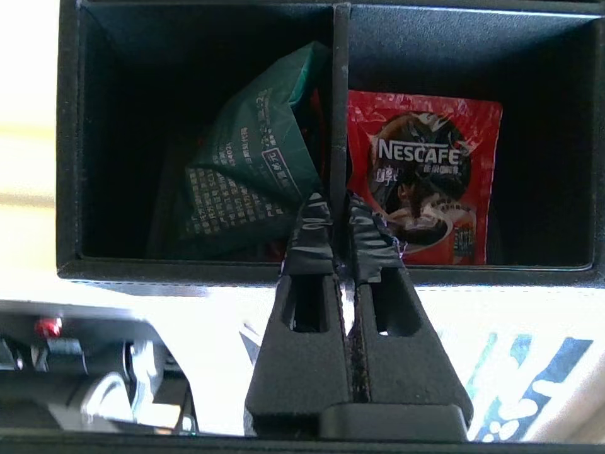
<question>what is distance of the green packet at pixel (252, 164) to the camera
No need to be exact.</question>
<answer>about 17 centimeters</answer>
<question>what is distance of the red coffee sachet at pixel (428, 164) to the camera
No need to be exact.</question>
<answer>about 20 centimeters</answer>
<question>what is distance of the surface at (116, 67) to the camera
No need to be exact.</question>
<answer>about 19 centimeters</answer>
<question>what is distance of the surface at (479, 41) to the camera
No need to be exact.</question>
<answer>about 18 centimeters</answer>
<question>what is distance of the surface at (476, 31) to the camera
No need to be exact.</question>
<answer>about 18 centimeters</answer>
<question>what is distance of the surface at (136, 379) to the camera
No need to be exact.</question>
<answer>about 50 centimeters</answer>
